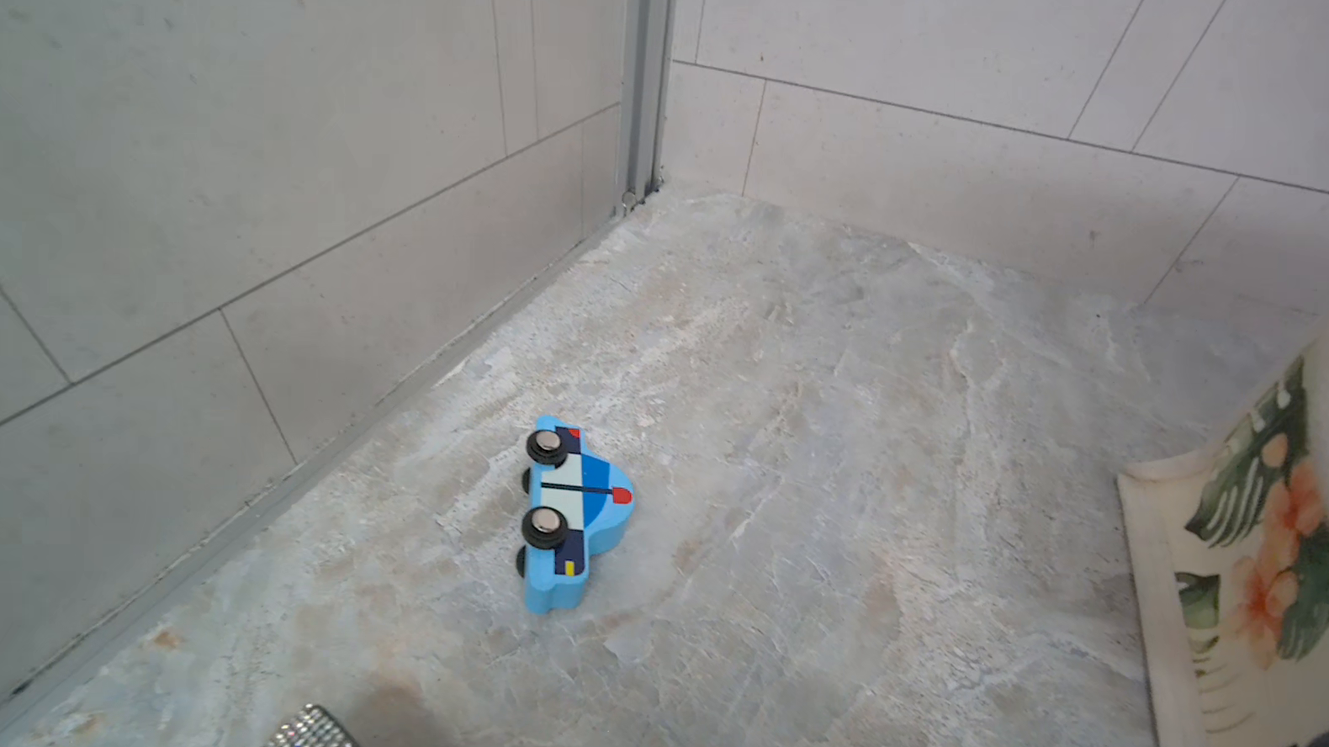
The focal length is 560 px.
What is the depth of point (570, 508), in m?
0.209
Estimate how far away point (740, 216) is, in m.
0.432
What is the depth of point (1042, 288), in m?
0.380
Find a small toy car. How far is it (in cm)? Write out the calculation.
Pixel: (582, 498)
Edges: (569, 608), (582, 438)
Apparent size = √((582 − 569)² + (608 − 438)²) = 170 px
Actual size ≈ 6.8 cm
Distance = focal length × actual size ÷ apparent size = 560 × 6.8 ÷ 170 = 22.4 cm
